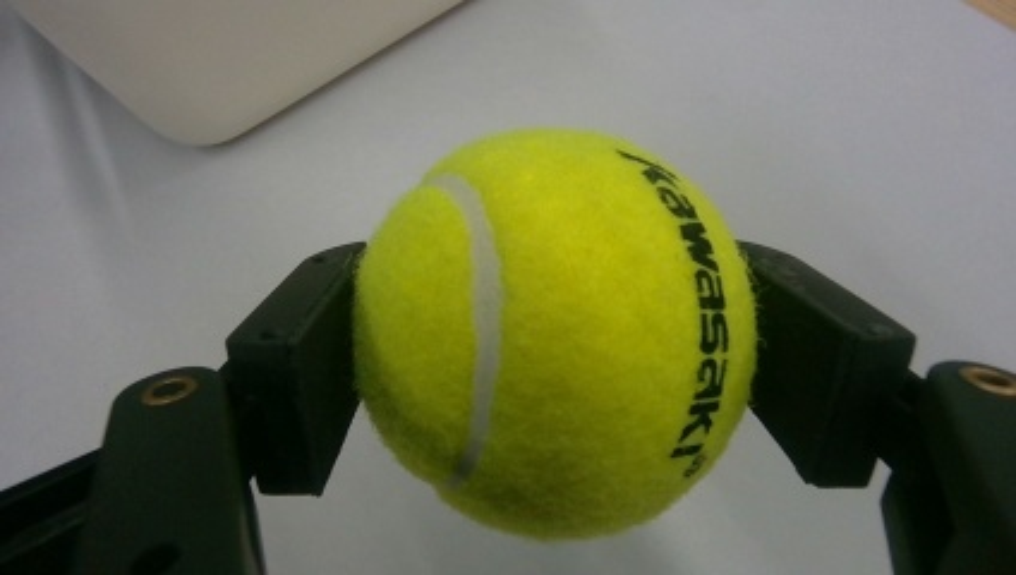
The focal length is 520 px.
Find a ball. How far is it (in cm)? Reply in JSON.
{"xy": [554, 307], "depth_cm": 6.7}
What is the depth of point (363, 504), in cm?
19.0
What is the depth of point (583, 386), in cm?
6.8
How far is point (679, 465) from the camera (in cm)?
7.4
